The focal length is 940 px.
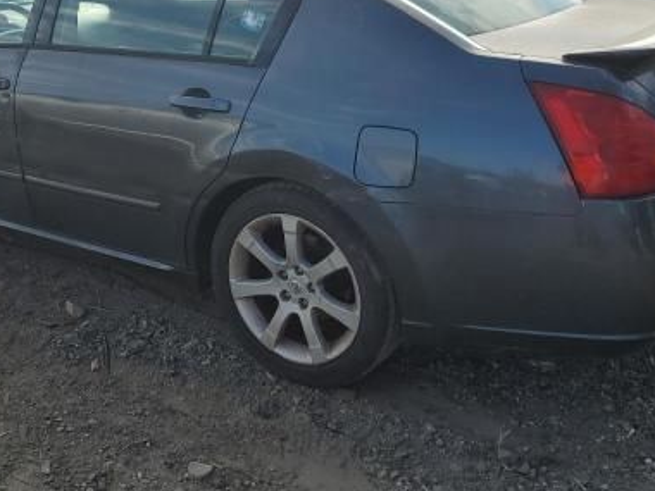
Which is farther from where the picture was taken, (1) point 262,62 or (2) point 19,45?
(2) point 19,45

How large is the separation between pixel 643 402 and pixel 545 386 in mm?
308

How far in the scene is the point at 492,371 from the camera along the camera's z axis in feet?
11.1

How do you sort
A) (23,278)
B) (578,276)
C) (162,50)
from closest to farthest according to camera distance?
(578,276) < (162,50) < (23,278)

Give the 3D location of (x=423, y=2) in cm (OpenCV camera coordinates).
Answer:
(31, -79, 306)

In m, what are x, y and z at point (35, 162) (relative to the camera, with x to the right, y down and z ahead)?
(-1.15, -0.32, 3.63)

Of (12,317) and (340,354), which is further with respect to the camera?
(12,317)

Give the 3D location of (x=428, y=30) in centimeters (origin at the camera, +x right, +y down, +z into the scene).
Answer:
(30, -65, 284)

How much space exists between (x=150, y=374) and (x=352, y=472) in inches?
35.2

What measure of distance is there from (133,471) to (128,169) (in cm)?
110

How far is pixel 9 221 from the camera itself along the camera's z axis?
154 inches

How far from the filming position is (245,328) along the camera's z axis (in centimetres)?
331

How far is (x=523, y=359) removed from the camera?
3.44 metres

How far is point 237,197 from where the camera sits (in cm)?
322

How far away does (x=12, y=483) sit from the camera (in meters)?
2.76

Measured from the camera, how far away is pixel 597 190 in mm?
2618

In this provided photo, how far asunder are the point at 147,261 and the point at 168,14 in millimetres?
916

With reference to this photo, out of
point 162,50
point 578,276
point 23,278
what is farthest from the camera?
point 23,278

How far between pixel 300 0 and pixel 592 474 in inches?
66.7

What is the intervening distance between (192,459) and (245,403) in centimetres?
34

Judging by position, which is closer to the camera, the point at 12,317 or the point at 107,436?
the point at 107,436

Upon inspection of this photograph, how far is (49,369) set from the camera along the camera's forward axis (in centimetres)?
338

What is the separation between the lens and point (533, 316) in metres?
2.81
